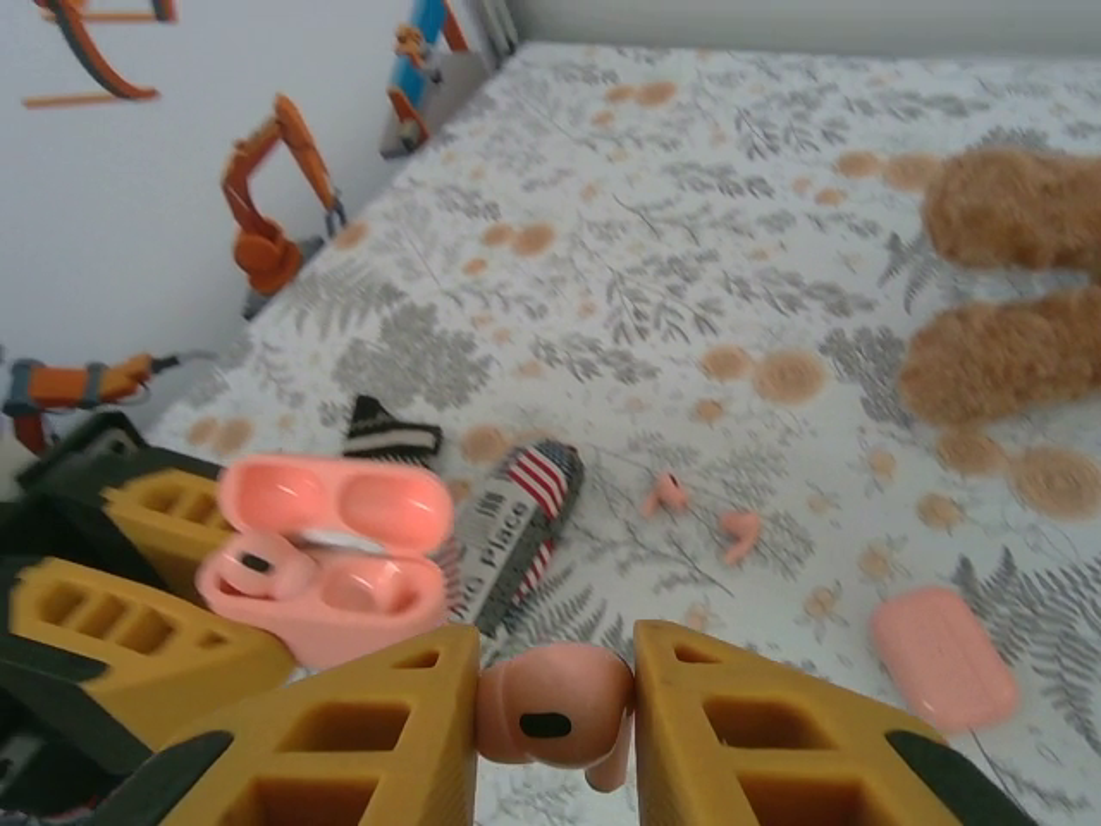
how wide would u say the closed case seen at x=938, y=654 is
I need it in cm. In reality, the closed case seen at x=938, y=654 is 4.4 cm wide.
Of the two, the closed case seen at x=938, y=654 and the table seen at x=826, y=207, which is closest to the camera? Of the two, the closed case seen at x=938, y=654 and the table seen at x=826, y=207, the one nearest the camera is the closed case.
